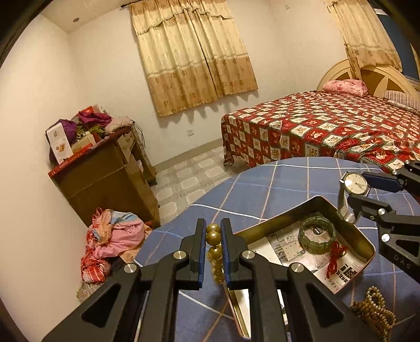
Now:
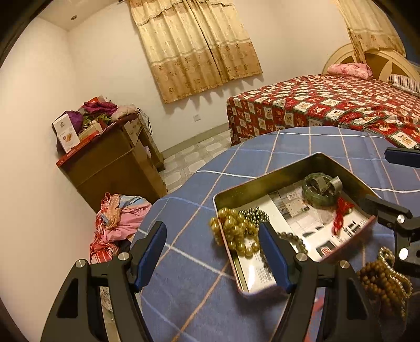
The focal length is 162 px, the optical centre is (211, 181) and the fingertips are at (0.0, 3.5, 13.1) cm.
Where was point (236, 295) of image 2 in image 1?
[235, 335]
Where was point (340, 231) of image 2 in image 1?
[333, 274]
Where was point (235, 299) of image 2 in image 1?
[234, 337]
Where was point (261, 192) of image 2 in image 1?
[260, 235]
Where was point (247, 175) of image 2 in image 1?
[244, 213]
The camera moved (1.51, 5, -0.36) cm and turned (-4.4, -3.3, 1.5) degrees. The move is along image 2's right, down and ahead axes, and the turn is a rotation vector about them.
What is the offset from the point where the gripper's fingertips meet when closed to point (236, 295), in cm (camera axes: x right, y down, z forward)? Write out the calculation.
Same point in image 1: (235, 335)
Lens distortion: too large to triangulate
Estimated depth ≈ 15.1 cm
Right of the camera ≈ 2.8 cm
Down from the camera ≈ 13.1 cm
From the fingertips = (right, down, depth) - fingertips = (2.8, 13.1, 15.1) - (0.0, 3.5, 13.1) = (2.8, 9.6, 2.0) cm
If I closed now, would that point be between the fingertips? no
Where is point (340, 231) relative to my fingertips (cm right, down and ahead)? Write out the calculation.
Same point in image 1: (333, 274)
Lens distortion: too large to triangulate
Estimated depth ≈ 15.6 cm
Right of the camera ≈ 17.0 cm
Down from the camera ≈ 6.6 cm
From the fingertips = (right, down, depth) - fingertips = (17.0, 6.6, 15.6) - (0.0, 3.5, 13.1) = (17.0, 3.1, 2.5) cm
If I closed now, would that point be between the fingertips? no
